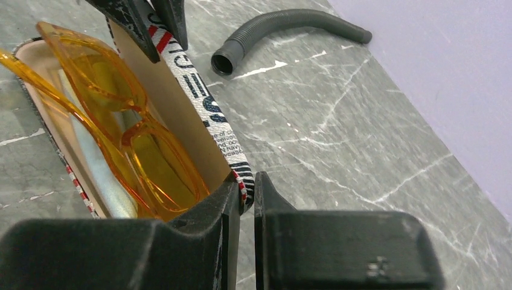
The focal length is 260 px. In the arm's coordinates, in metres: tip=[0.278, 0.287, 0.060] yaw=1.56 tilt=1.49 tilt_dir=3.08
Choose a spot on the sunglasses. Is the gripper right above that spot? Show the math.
Sunglasses: at (109, 90)
Where the gripper would land: (214, 207)
Error right in the image ≈ -0.087 m
Error up in the image ≈ 0.048 m
Image right, in the arm's axes = (cos(yaw), sin(yaw)) = (cos(1.56), sin(1.56)) = (0.011, 1.000)
Image up, in the arm's axes = (-sin(yaw), cos(yaw)) = (-1.000, 0.011)
Move = error right × image right + error up × image up = -0.087 × (0.011, 1.000) + 0.048 × (-1.000, 0.011) = (-0.049, -0.086) m
Goal = tip + move = (0.278, 0.287) + (-0.049, -0.086) = (0.229, 0.201) m
Length of the move = √((-0.049)² + (-0.086)²) = 0.099 m
Lined up (within 0.02 m)? 0.099 ≥ 0.02, so no
